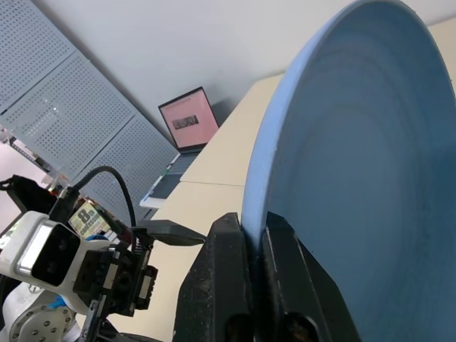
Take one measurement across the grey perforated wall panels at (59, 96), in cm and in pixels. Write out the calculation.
Real span: about 39.9 cm
Edge pixels: (23, 142), (89, 60)
Span in the image = sqrt((89 - 23)^2 + (142 - 60)^2) = 105 px
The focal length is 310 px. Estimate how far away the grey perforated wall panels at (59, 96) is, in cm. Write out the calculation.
Distance from the camera = focal length * real span / span in the image = 310 * 39.9 / 105 = 117.8 cm
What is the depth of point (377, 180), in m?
0.167
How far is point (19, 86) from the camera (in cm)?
107.1
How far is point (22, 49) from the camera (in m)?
1.069
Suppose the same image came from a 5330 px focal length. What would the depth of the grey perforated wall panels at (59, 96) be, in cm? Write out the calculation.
Distance from the camera = focal length * real span / span in the image = 5330 * 39.9 / 105 = 2025.4 cm
